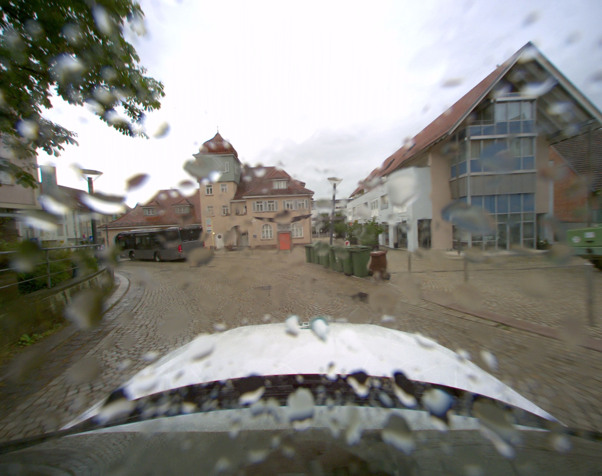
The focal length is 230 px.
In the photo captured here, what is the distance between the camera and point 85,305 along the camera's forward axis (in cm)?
548

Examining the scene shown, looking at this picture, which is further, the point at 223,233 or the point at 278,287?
the point at 223,233

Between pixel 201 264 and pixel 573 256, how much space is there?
19384 millimetres

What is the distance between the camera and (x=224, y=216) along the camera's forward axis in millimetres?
32678

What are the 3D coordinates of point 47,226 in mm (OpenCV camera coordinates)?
(-47990, -1894, 41983)

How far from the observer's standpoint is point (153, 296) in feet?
22.6

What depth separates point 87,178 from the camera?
910cm

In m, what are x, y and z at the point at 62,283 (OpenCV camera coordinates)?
(-5.53, 1.06, 5.13)

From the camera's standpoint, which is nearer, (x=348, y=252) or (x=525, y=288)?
(x=525, y=288)

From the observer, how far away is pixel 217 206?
107 feet

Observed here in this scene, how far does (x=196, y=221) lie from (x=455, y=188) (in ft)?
106

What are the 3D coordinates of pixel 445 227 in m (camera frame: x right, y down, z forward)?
(12.28, -0.75, 19.67)

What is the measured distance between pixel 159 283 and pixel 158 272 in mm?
5016

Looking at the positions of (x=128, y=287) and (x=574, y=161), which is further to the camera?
(x=574, y=161)

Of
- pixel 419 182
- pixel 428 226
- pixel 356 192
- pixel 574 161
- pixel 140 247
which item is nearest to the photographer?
pixel 419 182

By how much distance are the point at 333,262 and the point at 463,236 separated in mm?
15962

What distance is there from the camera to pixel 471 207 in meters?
17.5

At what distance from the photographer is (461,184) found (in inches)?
715

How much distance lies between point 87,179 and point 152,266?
10.3 meters

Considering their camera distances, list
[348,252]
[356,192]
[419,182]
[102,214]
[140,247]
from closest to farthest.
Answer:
1. [348,252]
2. [419,182]
3. [140,247]
4. [356,192]
5. [102,214]

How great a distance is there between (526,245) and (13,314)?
96.9ft

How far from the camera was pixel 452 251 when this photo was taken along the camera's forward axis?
62.3ft

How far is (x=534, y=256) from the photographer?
1516cm
